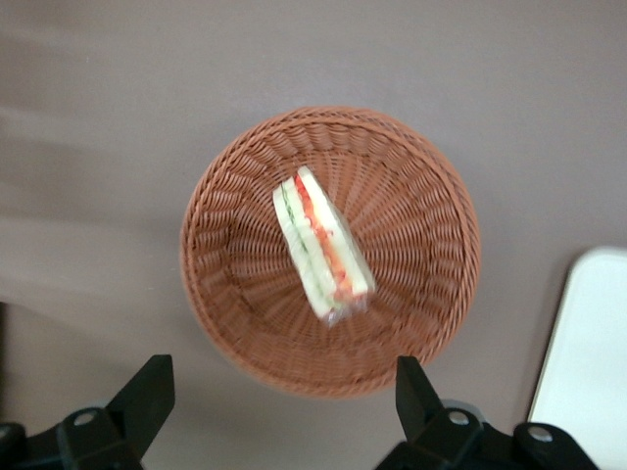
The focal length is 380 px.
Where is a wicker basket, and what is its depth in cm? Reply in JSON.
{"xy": [402, 196], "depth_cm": 39.8}
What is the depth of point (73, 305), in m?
0.446
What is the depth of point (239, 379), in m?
0.457
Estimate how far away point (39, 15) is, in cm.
39.1
